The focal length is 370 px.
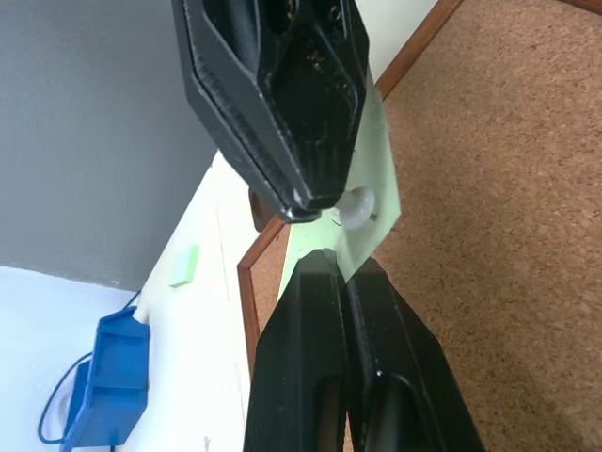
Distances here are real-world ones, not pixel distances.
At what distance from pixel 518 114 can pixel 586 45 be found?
0.105 ft

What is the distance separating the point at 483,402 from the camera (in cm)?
13.4

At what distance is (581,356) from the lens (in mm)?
115

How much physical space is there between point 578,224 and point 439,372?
10.1 cm

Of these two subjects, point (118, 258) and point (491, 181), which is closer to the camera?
point (491, 181)

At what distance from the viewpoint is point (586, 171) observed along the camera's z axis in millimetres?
129

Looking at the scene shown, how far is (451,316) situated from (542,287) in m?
0.037

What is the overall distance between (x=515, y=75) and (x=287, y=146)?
0.156 m

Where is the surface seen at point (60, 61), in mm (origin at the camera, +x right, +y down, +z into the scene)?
(-370, -256, 563)

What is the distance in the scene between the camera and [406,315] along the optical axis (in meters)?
0.067

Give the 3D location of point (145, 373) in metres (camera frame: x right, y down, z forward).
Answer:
(-0.242, 0.226, 0.571)

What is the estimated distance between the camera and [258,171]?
0.061 meters

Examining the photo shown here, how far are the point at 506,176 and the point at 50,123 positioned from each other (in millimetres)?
700

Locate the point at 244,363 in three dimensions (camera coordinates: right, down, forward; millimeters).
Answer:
(-54, 127, 348)

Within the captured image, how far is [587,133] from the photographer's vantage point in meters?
0.133

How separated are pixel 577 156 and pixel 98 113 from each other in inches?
26.99

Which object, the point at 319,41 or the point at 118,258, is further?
the point at 118,258

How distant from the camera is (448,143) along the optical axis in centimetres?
18.4

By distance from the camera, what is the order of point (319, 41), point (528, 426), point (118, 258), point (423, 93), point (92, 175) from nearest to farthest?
1. point (319, 41)
2. point (528, 426)
3. point (423, 93)
4. point (92, 175)
5. point (118, 258)

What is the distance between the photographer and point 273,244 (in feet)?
1.003

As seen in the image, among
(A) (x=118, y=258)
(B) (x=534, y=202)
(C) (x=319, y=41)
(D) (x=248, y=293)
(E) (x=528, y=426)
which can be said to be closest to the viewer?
(C) (x=319, y=41)

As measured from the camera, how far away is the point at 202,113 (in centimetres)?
6.6
